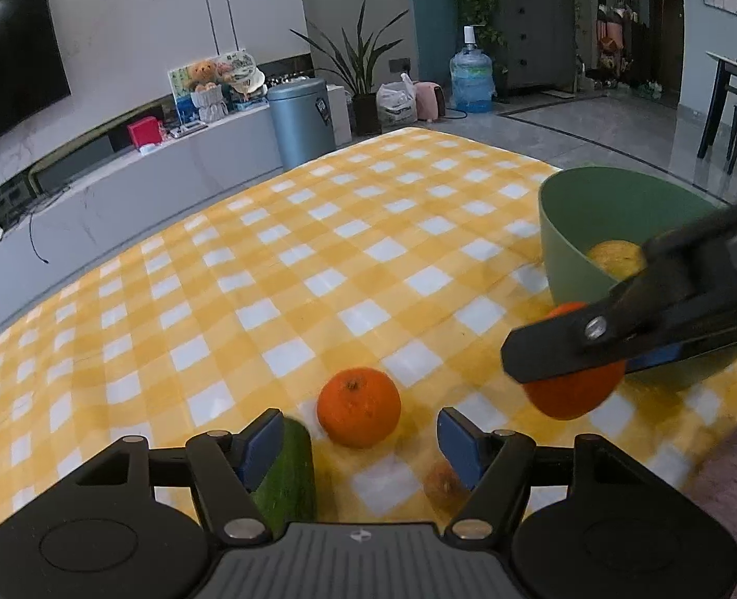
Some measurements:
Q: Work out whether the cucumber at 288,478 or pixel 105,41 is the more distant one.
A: Pixel 105,41
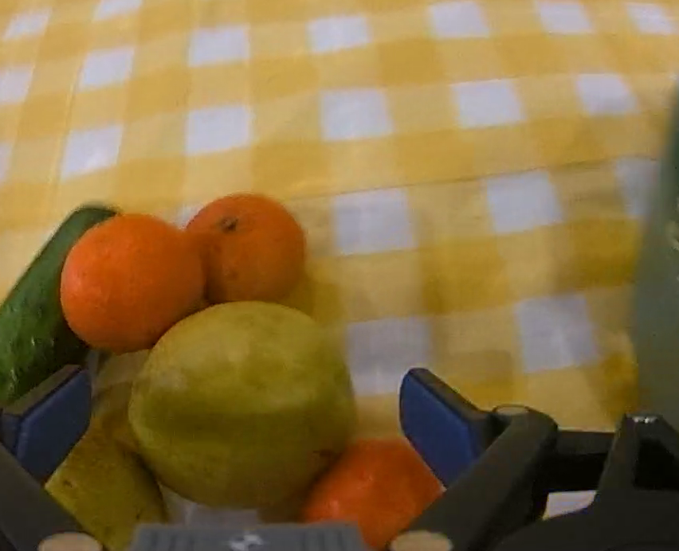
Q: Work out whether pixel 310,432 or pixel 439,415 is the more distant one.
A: Pixel 310,432
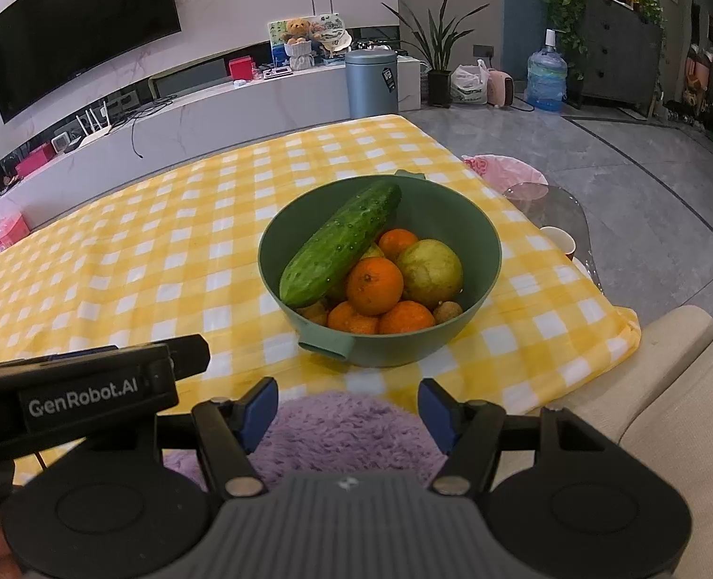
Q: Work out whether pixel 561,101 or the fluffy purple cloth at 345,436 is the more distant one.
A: Pixel 561,101
